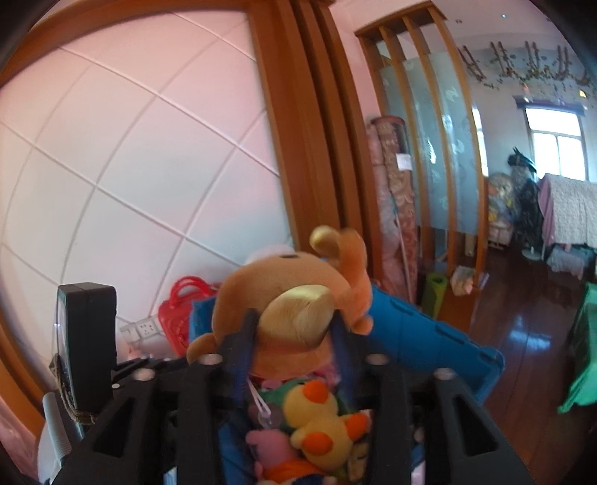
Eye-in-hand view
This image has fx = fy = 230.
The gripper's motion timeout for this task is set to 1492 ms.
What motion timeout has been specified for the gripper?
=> The specified motion timeout is 1492 ms.
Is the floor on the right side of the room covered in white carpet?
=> No, the floor there is dark brown and has a glossy, wood-like surface.
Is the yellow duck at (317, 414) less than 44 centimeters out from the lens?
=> yes
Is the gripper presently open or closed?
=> Partly open, around a plush toy
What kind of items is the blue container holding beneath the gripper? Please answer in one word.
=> Toys
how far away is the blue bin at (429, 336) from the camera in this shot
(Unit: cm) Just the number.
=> 33.5
